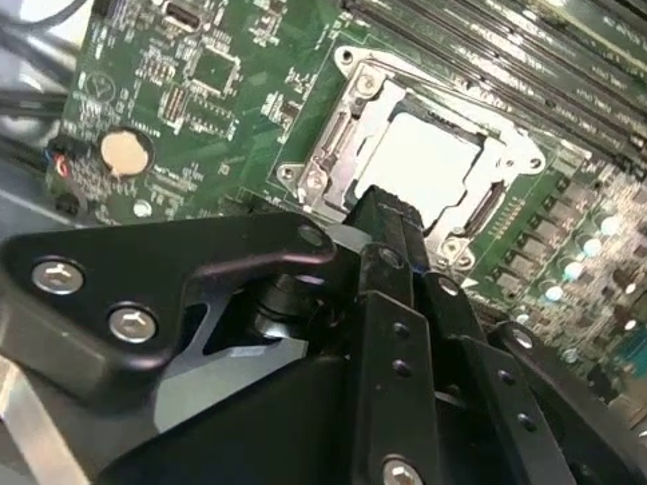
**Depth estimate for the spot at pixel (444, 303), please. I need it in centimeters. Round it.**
12 centimeters.

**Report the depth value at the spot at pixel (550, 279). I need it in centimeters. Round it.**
26 centimeters.

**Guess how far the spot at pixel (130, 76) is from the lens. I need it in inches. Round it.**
9 inches.

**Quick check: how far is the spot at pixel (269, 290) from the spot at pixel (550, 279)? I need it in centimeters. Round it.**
19 centimeters.

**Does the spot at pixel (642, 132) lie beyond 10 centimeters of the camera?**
Yep.

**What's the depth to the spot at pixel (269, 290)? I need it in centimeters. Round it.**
11 centimeters.

